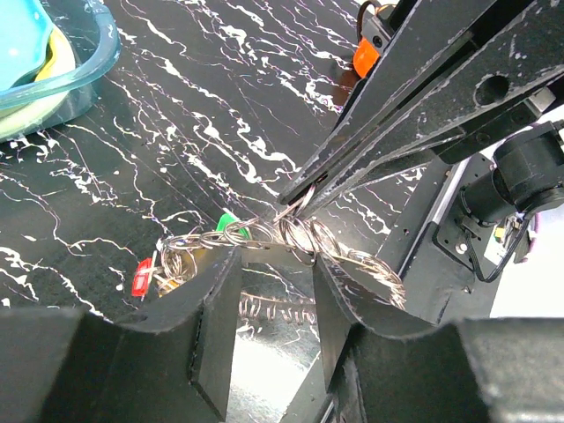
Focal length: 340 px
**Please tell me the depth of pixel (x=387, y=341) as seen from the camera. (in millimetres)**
54 mm

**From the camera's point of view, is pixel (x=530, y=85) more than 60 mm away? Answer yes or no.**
Yes

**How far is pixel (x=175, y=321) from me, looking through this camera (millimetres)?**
70 mm

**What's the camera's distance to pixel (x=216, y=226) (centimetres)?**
37.7 cm

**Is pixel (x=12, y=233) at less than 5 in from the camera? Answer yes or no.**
No

